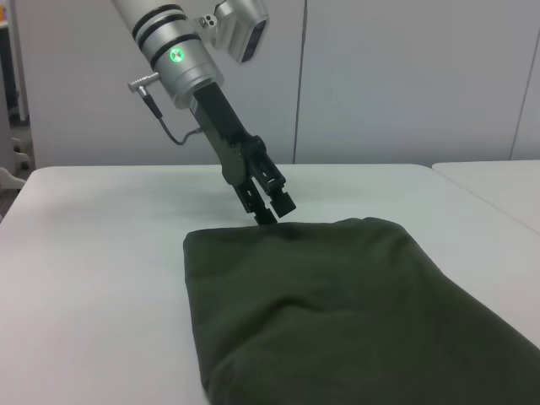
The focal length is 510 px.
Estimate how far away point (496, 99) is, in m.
0.877
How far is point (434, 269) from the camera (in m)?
0.463
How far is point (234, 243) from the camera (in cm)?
50.7
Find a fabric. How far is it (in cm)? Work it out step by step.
Pixel: (314, 314)
Edges: (191, 311), (490, 311)
Size in the image = 490 − 191 = 299 px
Real size ≈ 23.7 cm
Distance = focal length × real size ÷ size in the image = 510 × 23.7 ÷ 299 = 40.4 cm
